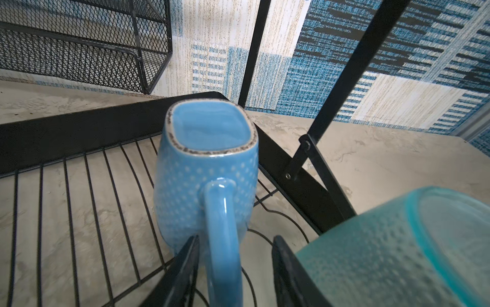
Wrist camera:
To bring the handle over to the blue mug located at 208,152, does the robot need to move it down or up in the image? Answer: Up.
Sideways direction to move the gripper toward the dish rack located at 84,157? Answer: Left.
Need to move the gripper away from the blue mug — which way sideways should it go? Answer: Right.
